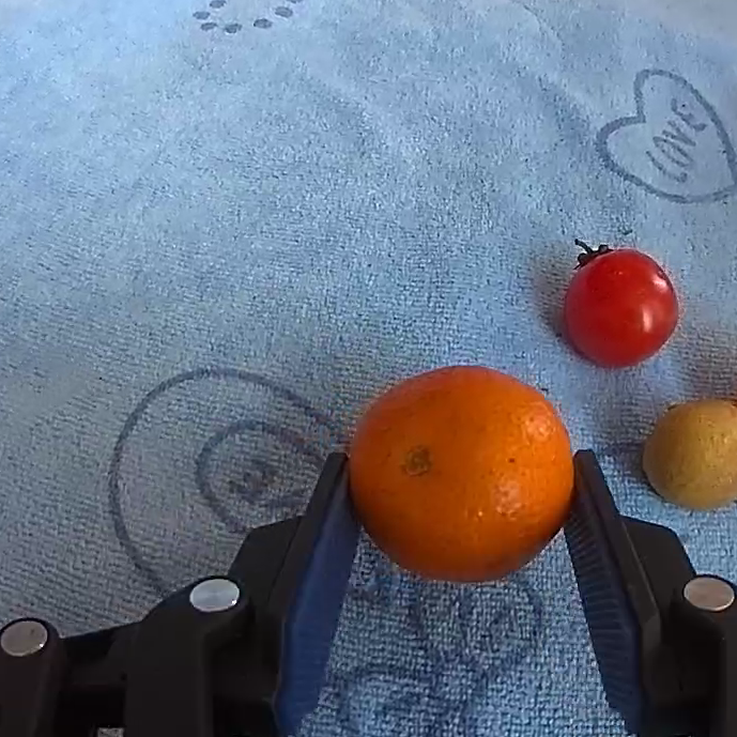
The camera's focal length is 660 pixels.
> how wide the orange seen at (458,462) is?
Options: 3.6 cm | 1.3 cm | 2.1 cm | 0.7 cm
3.6 cm
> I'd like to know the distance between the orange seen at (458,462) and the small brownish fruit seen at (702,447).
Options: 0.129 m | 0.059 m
0.059 m
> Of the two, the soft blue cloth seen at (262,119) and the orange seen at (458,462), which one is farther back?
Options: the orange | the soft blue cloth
the soft blue cloth
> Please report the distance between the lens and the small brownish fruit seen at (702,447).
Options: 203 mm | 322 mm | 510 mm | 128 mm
128 mm
